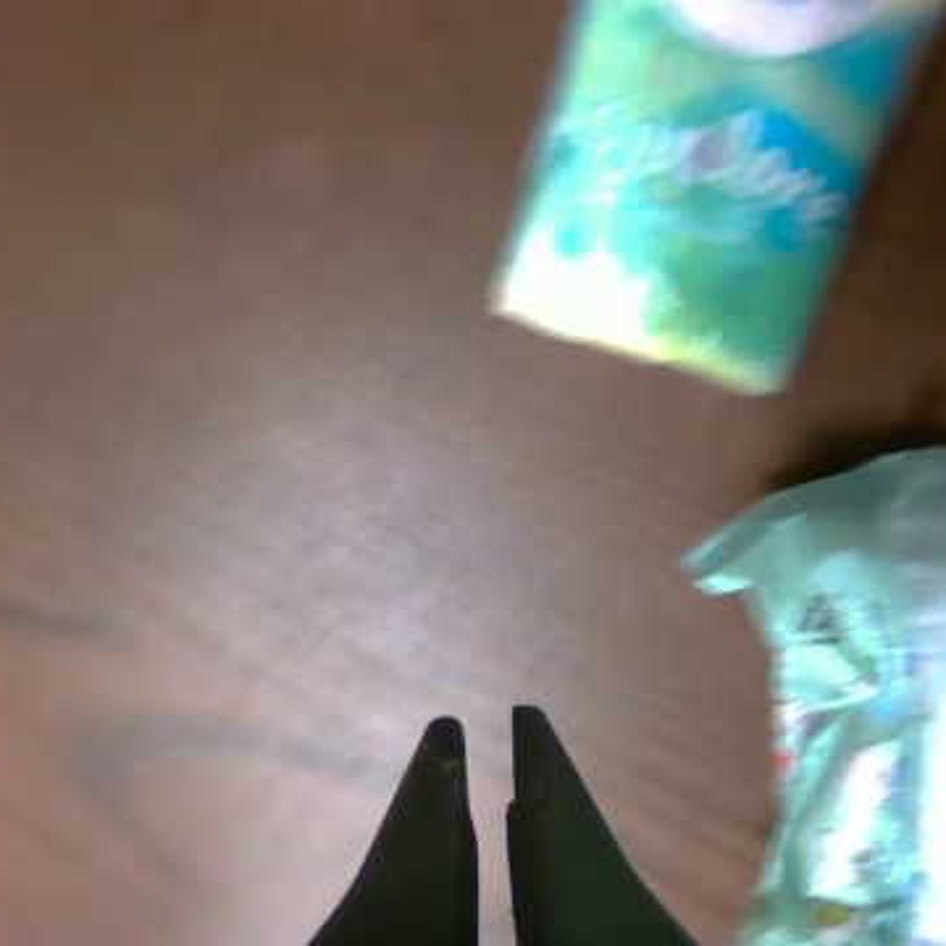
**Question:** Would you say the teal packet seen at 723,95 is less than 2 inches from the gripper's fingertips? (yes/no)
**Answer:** no

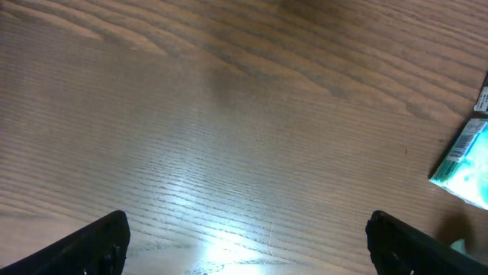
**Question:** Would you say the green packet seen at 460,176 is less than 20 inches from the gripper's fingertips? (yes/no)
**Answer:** yes

